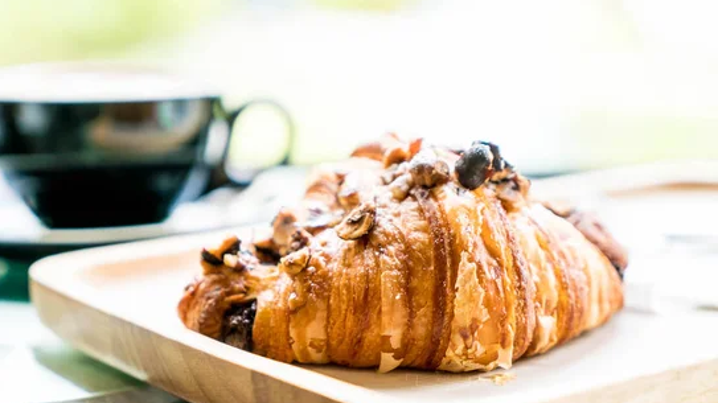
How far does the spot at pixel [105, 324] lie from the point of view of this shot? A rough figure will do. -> 47 cm.
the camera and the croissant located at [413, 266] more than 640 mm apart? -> No.
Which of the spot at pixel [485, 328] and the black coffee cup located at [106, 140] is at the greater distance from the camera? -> The black coffee cup located at [106, 140].
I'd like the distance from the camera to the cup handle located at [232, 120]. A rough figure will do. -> 62 cm.
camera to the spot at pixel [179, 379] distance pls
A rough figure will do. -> 44 cm.
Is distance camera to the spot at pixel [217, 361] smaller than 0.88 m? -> Yes.
